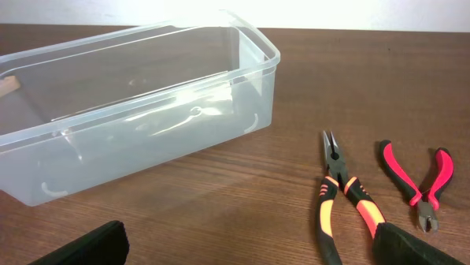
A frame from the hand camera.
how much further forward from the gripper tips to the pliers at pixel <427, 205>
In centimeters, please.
Approx. 12 centimeters.
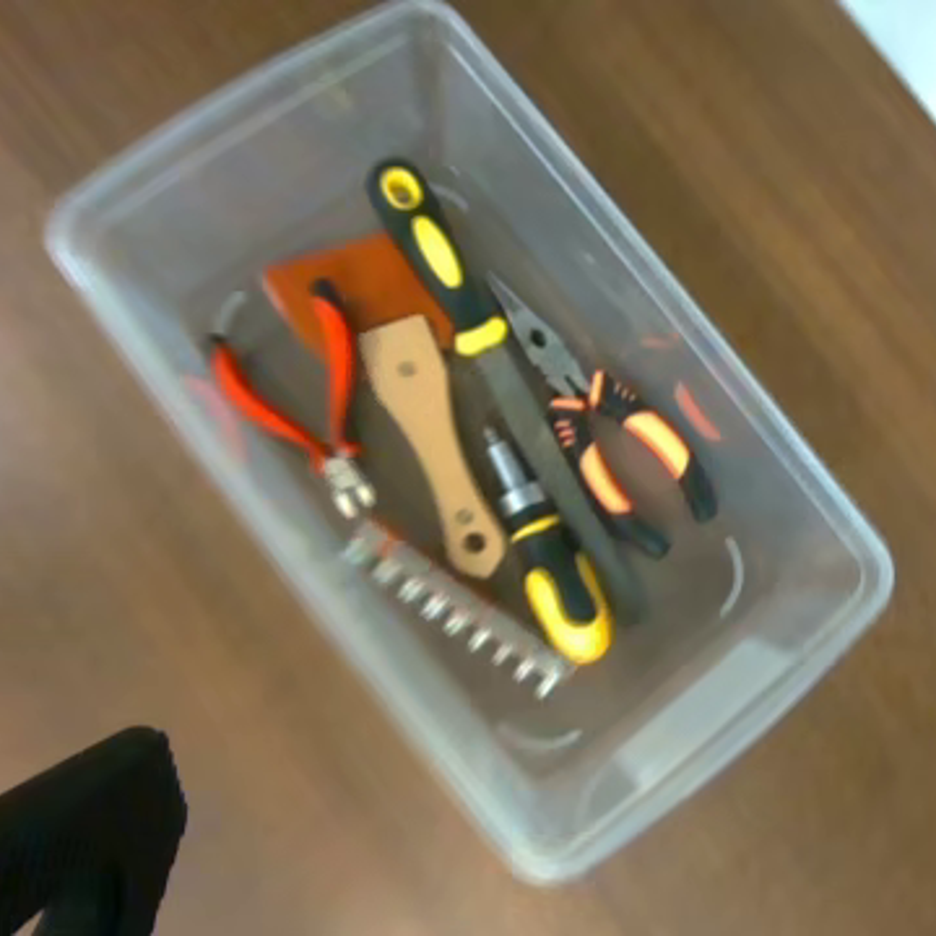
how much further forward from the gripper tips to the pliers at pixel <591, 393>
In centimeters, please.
Approx. 32 centimeters.
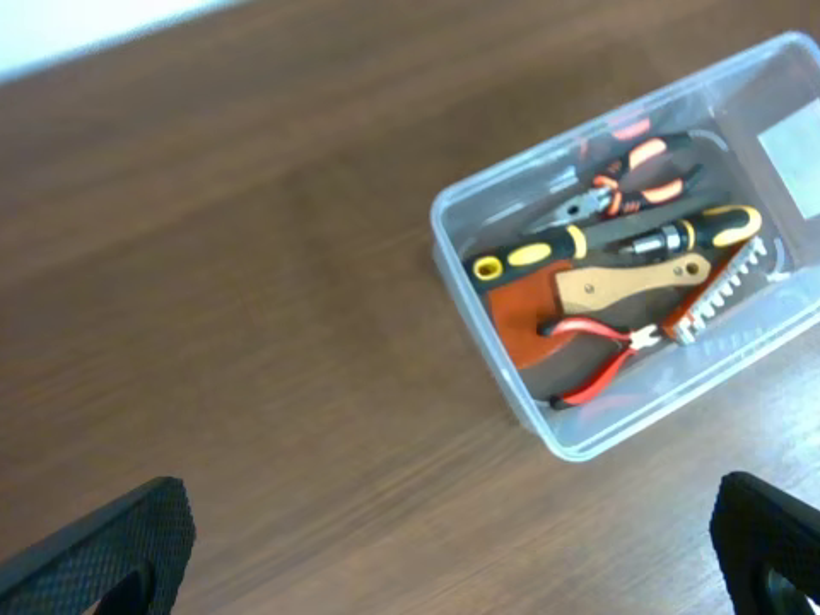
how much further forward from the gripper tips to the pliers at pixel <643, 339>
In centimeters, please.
Approx. 31 centimeters.
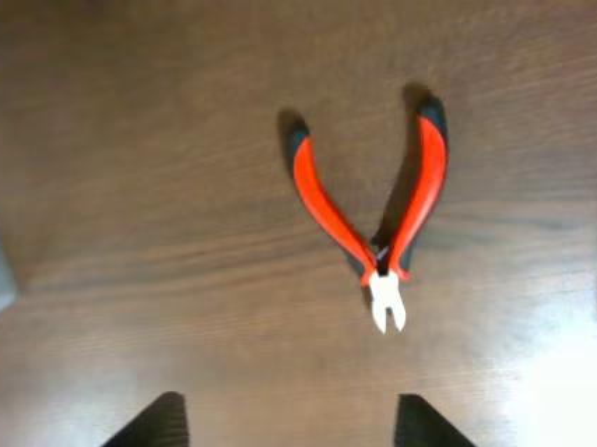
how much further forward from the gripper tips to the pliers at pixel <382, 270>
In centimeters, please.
Approx. 13 centimeters.
